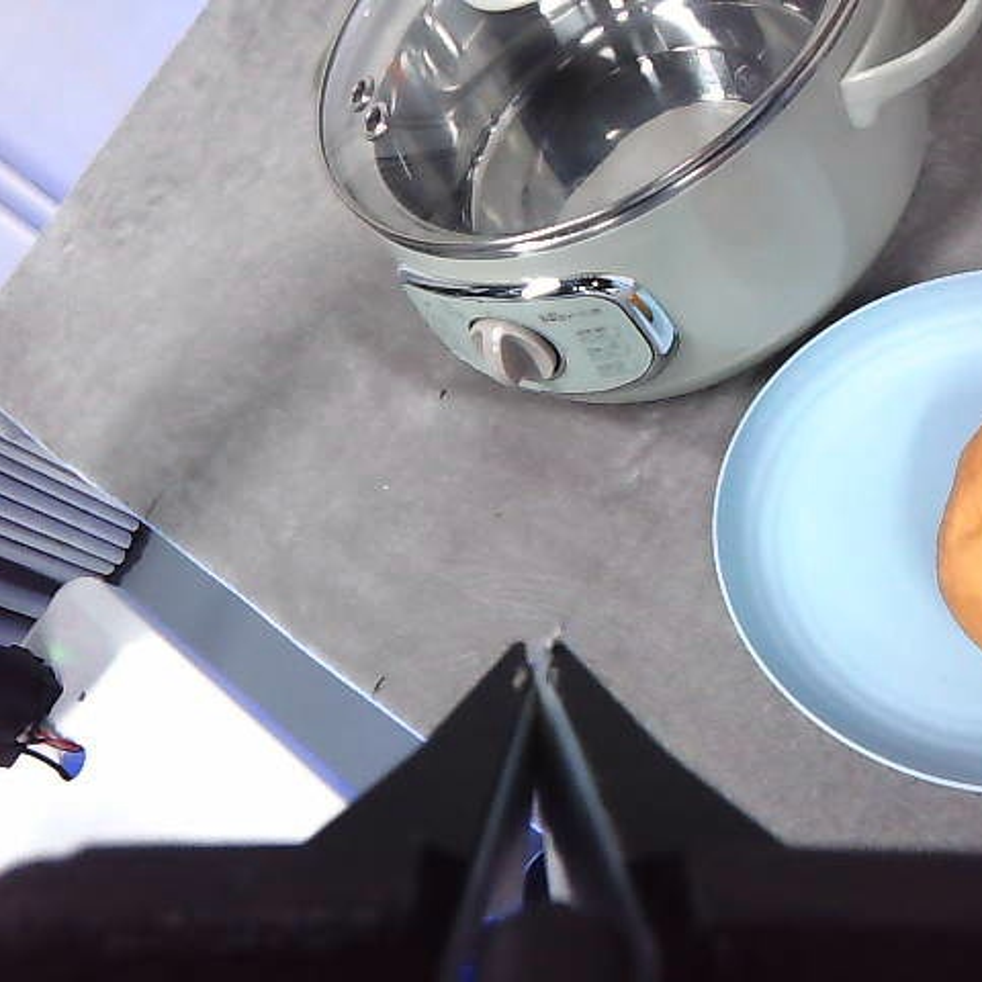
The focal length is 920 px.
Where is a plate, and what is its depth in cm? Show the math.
Pixel: (829, 555)
Endpoints: (944, 277), (944, 784)
Apparent size = 784 - 277 = 507 px
Actual size ≈ 20.0 cm
Distance = focal length × actual size / apparent size = 920 × 20.0 / 507 = 36.3 cm
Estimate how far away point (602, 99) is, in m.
0.497
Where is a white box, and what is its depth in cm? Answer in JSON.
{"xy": [176, 760], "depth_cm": 51.2}
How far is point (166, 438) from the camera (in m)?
0.604
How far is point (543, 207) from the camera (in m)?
0.498
